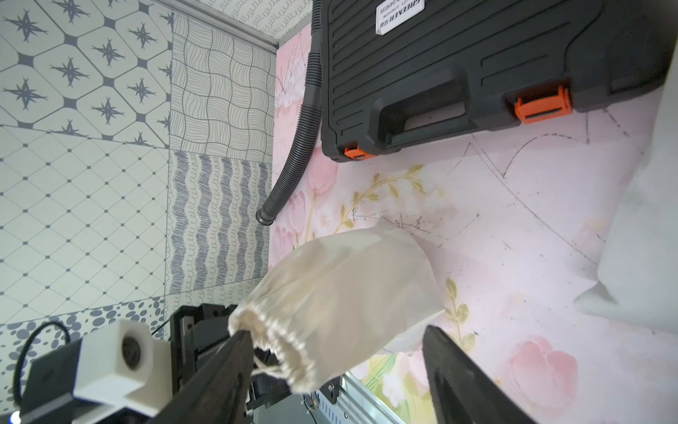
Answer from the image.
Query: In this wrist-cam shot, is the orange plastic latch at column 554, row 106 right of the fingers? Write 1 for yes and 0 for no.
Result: 1
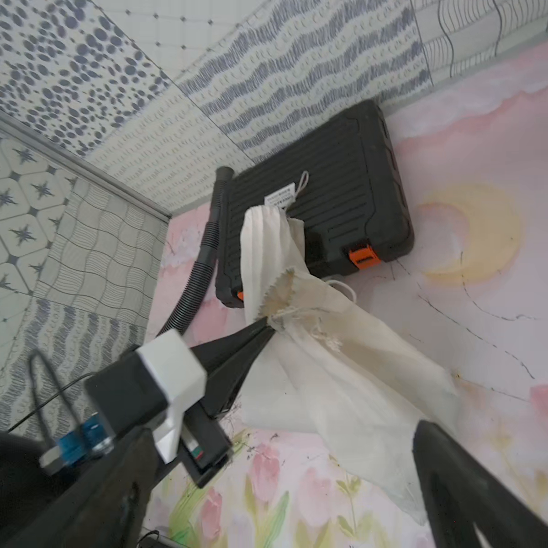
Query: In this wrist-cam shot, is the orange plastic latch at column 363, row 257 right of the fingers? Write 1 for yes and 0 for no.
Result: 1
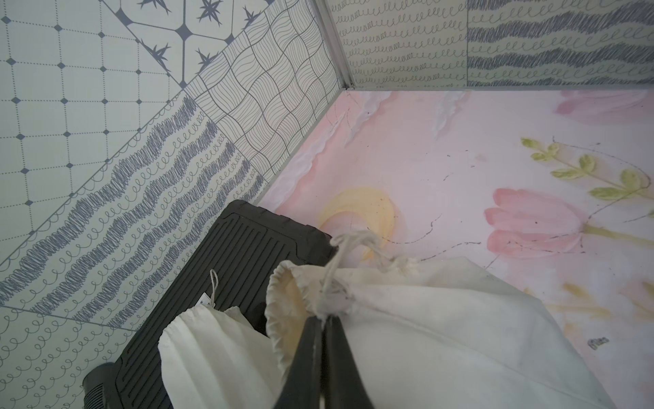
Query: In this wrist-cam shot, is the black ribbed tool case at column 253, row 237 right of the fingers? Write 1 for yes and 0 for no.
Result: 0
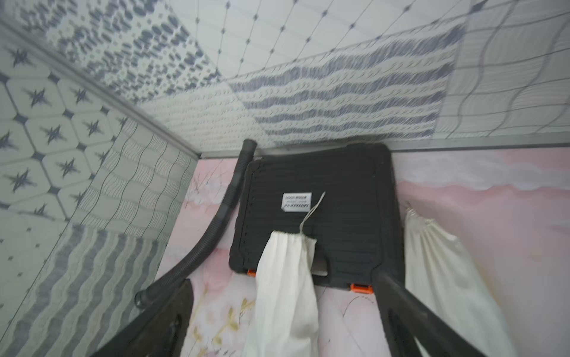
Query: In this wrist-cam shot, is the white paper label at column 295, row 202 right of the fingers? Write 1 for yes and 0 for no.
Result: 1
